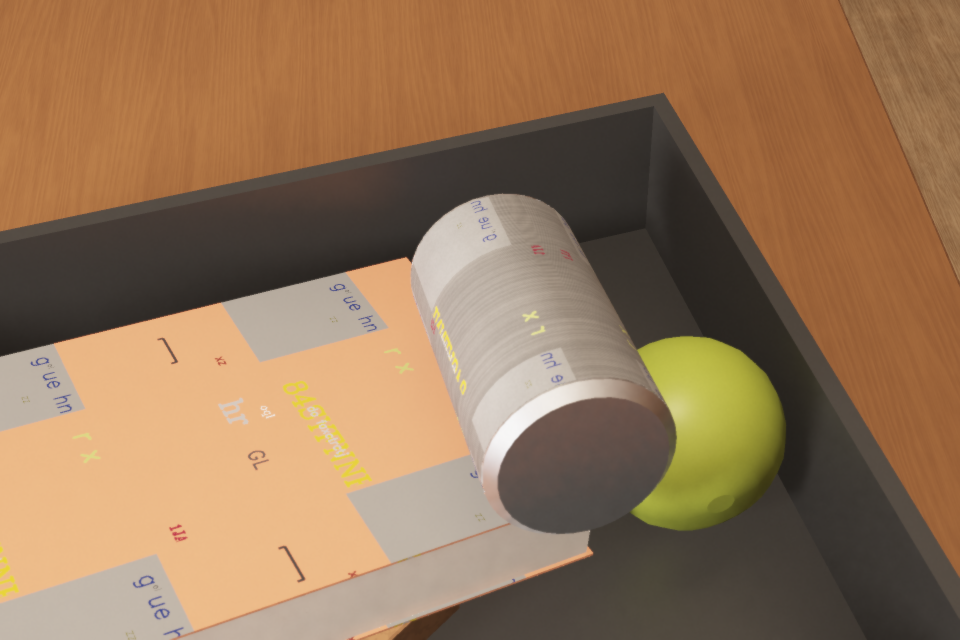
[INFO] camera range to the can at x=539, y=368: 454 mm
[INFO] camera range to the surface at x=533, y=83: 751 mm
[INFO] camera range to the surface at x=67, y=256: 585 mm
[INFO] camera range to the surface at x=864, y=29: 2214 mm
